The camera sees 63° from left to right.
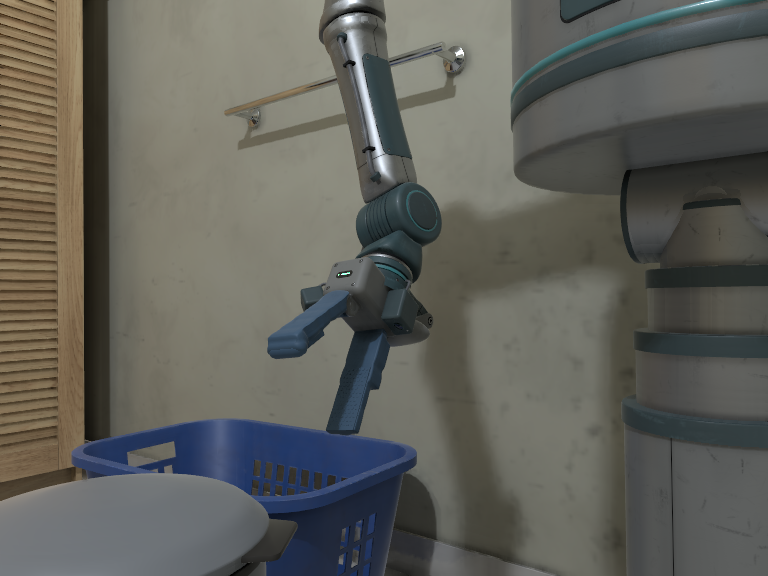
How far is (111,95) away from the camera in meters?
1.96

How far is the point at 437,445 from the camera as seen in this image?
118.4cm

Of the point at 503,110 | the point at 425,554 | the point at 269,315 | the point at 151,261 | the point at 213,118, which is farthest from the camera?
the point at 151,261

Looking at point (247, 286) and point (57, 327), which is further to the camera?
point (57, 327)

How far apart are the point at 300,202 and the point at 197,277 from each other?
1.401 feet

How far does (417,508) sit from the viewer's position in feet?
3.98

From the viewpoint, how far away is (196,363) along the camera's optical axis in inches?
65.73

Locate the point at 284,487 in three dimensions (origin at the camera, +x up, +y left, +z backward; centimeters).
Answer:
(-40.6, 20.3, -128.1)

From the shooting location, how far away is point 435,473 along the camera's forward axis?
1.19 m

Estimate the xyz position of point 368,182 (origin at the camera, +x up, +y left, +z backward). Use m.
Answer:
(0.120, 0.018, -0.714)

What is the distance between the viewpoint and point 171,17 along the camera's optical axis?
1.75m

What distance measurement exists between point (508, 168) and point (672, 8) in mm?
705

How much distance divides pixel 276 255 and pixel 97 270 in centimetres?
85.5

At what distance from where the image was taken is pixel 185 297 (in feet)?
5.58

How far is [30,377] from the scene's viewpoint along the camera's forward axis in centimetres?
163.8

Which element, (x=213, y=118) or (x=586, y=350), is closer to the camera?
(x=586, y=350)

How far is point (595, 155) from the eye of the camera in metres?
0.48

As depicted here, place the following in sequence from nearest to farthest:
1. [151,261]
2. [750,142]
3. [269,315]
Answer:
1. [750,142]
2. [269,315]
3. [151,261]

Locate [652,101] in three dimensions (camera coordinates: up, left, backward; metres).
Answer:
(0.117, -0.169, -0.396)

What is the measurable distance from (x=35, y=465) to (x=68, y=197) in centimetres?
71.6

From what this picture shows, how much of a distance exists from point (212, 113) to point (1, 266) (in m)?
0.66

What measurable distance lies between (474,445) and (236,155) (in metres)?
0.92

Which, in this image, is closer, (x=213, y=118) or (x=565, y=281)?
(x=565, y=281)
